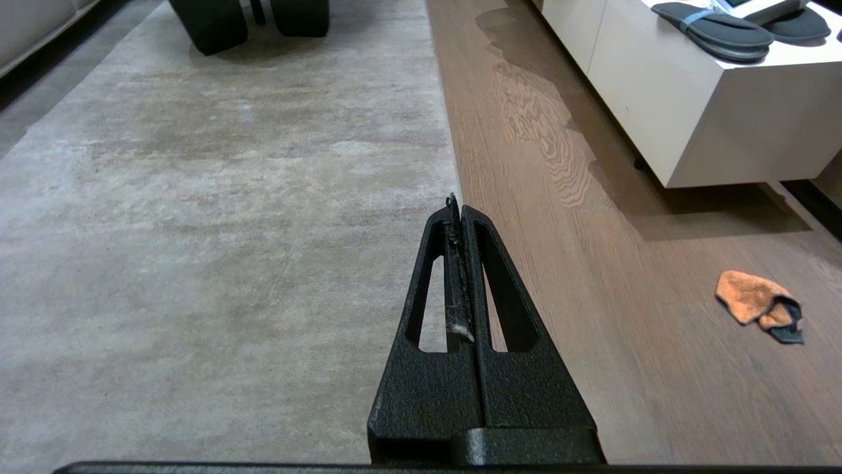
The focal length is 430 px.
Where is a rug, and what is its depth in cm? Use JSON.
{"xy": [226, 183], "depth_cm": 122.8}
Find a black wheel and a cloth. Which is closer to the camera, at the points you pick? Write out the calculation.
Black wheel: at (299, 20), depth ≈ 187.1 cm
Cloth: at (755, 298), depth ≈ 89.9 cm
Depths: 89.9 < 187.1
Closer to the camera: cloth
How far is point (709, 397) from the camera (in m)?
0.781
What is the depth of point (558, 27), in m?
1.624
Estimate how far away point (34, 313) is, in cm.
93.9
